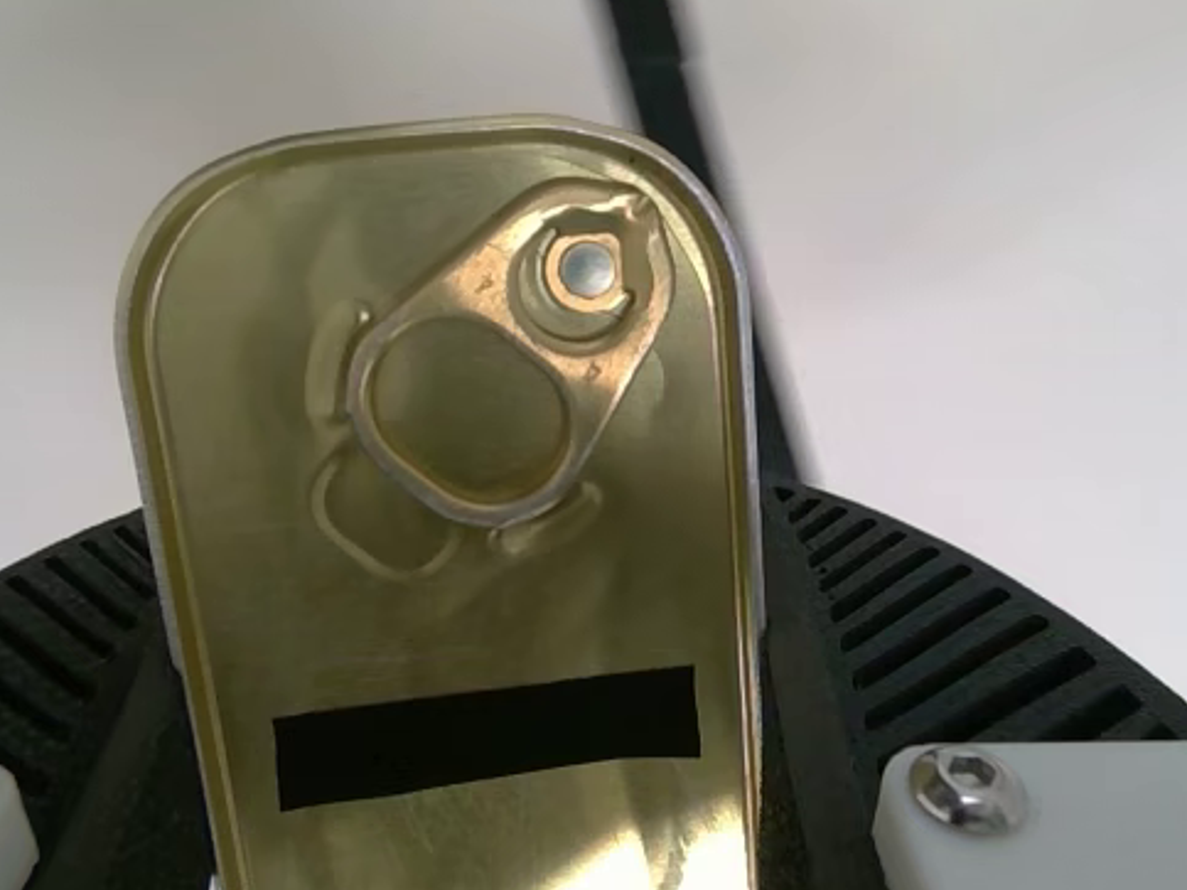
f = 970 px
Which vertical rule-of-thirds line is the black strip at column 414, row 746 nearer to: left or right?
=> left
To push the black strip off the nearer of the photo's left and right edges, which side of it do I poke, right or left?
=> right
